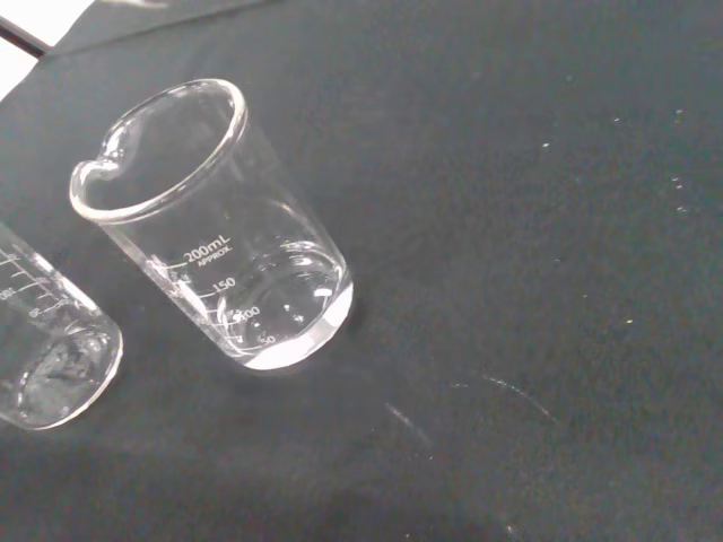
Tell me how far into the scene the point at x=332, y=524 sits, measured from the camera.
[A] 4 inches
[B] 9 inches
[B]
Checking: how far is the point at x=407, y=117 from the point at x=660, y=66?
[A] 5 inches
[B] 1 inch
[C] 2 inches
[A]
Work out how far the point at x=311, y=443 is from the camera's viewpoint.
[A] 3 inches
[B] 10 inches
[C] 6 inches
[B]
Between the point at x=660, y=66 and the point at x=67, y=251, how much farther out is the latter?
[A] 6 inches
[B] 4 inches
[B]
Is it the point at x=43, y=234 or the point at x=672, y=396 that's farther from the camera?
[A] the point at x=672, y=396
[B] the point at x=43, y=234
[B]
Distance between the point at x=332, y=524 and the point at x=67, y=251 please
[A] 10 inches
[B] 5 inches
[A]
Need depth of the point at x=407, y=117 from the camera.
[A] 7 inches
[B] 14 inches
[B]
